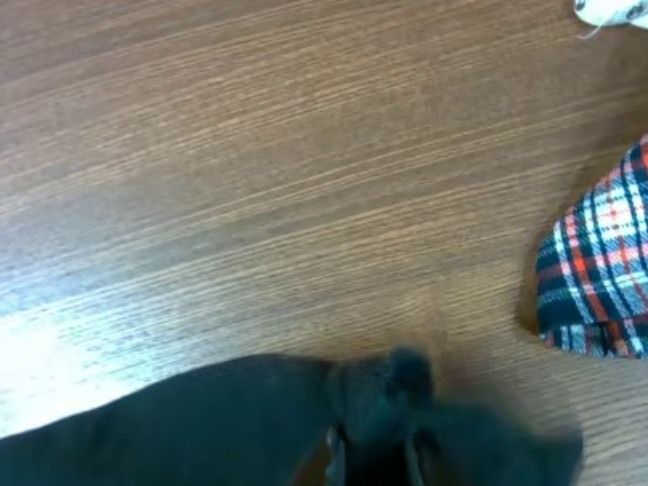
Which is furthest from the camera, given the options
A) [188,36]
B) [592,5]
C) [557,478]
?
[188,36]

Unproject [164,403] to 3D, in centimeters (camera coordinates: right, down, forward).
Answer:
(-7.7, 7.9, 26.3)

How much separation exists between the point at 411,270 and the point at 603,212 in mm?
93

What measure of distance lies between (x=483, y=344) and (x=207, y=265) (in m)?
0.14

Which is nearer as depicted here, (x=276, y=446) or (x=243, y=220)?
(x=276, y=446)

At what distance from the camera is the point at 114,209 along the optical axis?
0.962ft

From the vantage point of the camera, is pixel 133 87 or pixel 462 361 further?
pixel 133 87

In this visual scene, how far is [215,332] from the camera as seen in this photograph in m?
0.27

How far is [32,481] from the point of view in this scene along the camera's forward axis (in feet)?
0.87

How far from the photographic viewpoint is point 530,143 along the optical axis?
0.830ft

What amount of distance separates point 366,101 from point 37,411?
23.3 cm

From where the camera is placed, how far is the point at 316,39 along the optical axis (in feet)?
0.94

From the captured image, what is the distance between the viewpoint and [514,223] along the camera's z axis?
248 millimetres

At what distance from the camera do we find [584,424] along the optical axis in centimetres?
22.5

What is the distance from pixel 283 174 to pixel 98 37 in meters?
0.14

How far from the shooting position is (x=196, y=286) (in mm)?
276

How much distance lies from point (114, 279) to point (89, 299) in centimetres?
1.7

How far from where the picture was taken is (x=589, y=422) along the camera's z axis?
0.23 meters

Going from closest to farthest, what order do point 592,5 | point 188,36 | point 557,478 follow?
point 557,478 < point 592,5 < point 188,36

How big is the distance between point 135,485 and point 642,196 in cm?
26.9

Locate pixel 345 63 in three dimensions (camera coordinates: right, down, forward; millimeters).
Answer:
(12, -96, 281)

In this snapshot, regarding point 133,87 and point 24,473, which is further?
point 133,87

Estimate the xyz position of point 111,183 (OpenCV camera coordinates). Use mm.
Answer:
(-113, -32, 296)
